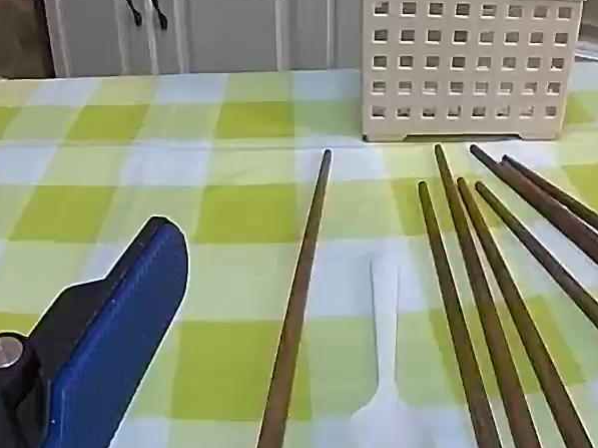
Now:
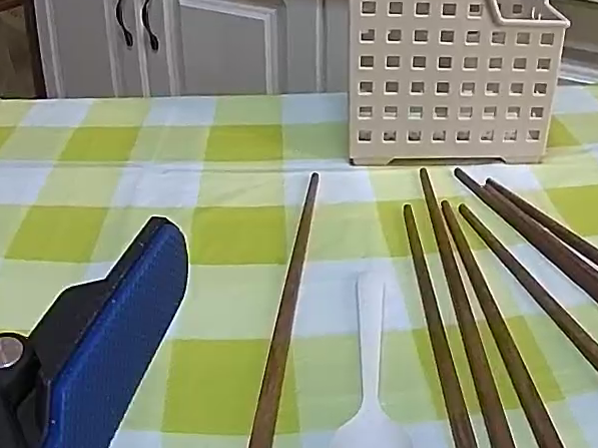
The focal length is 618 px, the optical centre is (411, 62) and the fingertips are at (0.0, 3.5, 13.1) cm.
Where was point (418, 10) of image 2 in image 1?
out of view
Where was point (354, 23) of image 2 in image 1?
out of view
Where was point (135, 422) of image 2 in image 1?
[141, 411]
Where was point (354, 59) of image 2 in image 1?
[367, 33]
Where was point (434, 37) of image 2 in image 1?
[449, 10]
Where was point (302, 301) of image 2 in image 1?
[315, 281]
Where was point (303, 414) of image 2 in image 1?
[315, 400]
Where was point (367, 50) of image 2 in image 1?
[380, 24]
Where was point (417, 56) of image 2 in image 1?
[432, 30]
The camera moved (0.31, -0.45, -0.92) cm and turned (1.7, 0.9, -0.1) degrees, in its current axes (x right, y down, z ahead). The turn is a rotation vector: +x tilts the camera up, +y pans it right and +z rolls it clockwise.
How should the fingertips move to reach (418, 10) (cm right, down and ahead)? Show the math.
Match in image 1: out of view, so can't triangulate
Estimated depth ≈ 38.6 cm
Right of the camera = (x - centre x) * depth / focal length = (418 - 411) * 38.6 / 618 = 0.4 cm
Down from the camera = (y - centre y) * depth / focal length = (10 - 62) * 38.6 / 618 = -3.2 cm
From the fingertips = (right, down, depth) - fingertips = (0.4, -3.2, 38.6) - (0.0, 3.5, 13.1) = (0.4, -6.7, 25.5) cm
If I closed now, would that point be between the fingertips? no
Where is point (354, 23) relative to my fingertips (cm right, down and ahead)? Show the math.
Match in image 1: out of view, so can't triangulate
Estimated depth ≈ 38.2 cm
Right of the camera = (x - centre x) * depth / focal length = (354 - 411) * 38.2 / 618 = -3.5 cm
Down from the camera = (y - centre y) * depth / focal length = (23 - 62) * 38.2 / 618 = -2.4 cm
From the fingertips = (right, down, depth) - fingertips = (-3.5, -2.4, 38.2) - (0.0, 3.5, 13.1) = (-3.5, -5.9, 25.1) cm
If I closed now, would that point be between the fingertips? no
